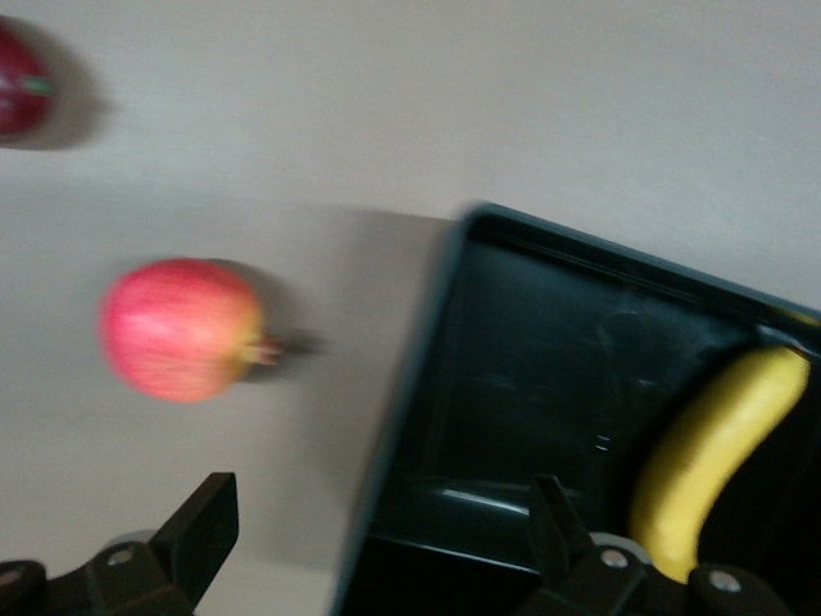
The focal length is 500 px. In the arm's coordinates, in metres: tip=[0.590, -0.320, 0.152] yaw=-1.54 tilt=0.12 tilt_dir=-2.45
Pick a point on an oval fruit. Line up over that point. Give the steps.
Oval fruit: at (181, 320)
Where the gripper would land: (380, 367)
Gap right in the picture ~ -0.095 m
Gap up in the picture ~ 0.047 m
Picture right, in the arm's axes = (cos(yaw), sin(yaw)) = (cos(-1.54), sin(-1.54)) = (0.031, -1.000)
Picture up, in the arm's axes = (-sin(yaw), cos(yaw)) = (1.000, 0.031)
Move = gap right * picture right + gap up * picture up = -0.095 * (0.031, -1.000) + 0.047 * (1.000, 0.031) = (0.044, 0.096) m
Target = tip + move = (0.590, -0.320) + (0.044, 0.096) = (0.634, -0.224) m
Distance to move = sqrt(0.044**2 + 0.096**2) = 0.106 m
Lined up to begin with (within 0.02 m)? 0.106 >= 0.02, so no
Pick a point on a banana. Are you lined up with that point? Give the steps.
Banana: at (731, 416)
Where the gripper would land: (380, 367)
Gap right in the picture ~ 0.215 m
Gap up in the picture ~ -0.031 m
Picture right, in the arm's axes = (cos(yaw), sin(yaw)) = (cos(-1.54), sin(-1.54)) = (0.031, -1.000)
Picture up, in the arm's axes = (-sin(yaw), cos(yaw)) = (1.000, 0.031)
Move = gap right * picture right + gap up * picture up = 0.215 * (0.031, -1.000) + (-0.031) * (1.000, 0.031) = (-0.024, -0.216) m
Target = tip + move = (0.590, -0.320) + (-0.024, -0.216) = (0.566, -0.536) m
Distance to move = sqrt((-0.024)**2 + (-0.216)**2) = 0.217 m
Lined up (within 0.02 m)? 0.217 >= 0.02, so no
